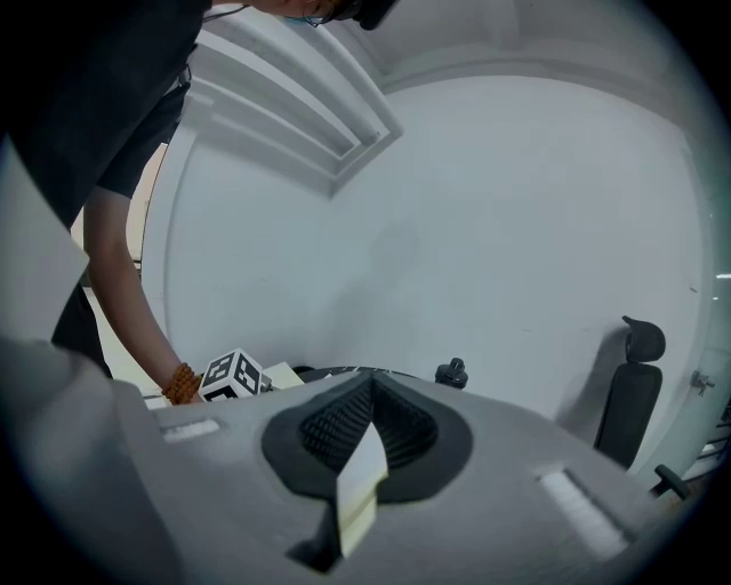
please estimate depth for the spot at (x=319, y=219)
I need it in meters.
1.205 meters

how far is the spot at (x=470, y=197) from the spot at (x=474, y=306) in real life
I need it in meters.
0.521 meters

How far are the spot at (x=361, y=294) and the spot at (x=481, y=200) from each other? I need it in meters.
0.815 meters

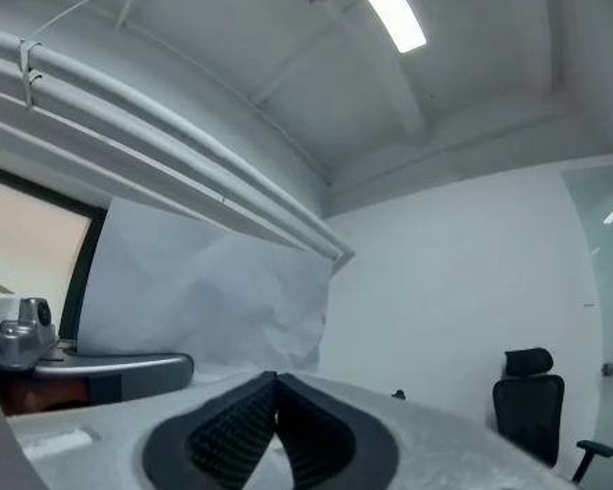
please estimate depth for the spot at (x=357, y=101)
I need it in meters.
2.022 meters

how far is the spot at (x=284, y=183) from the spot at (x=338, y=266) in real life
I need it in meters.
1.032 meters

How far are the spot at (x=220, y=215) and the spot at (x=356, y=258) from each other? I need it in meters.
1.324 meters

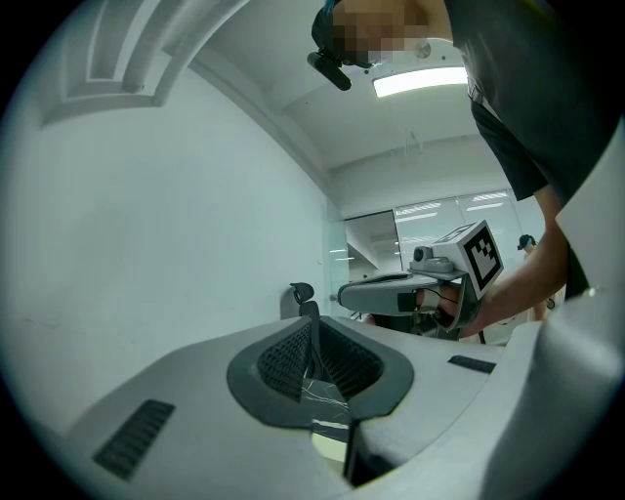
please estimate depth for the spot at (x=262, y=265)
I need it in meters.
1.024 meters

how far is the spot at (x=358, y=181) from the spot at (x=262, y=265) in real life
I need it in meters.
2.571 meters

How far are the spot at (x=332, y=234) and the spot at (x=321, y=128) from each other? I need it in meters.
1.803 meters

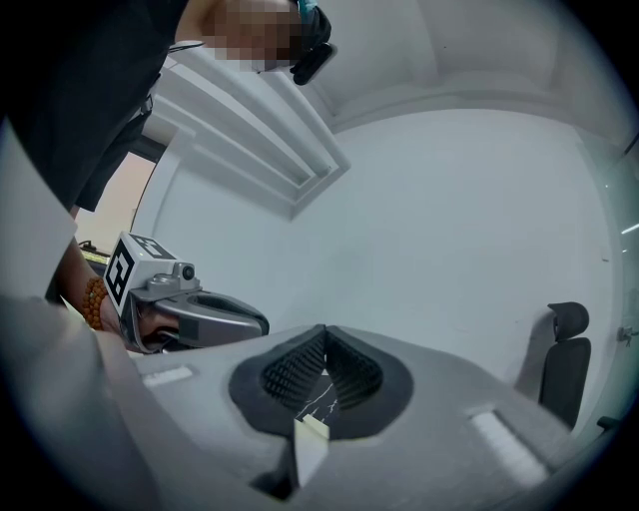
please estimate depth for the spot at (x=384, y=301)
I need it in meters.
0.763 meters

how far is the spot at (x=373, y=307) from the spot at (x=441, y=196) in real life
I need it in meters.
0.749 meters

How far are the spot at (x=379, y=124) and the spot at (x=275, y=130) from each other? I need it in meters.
0.898 meters

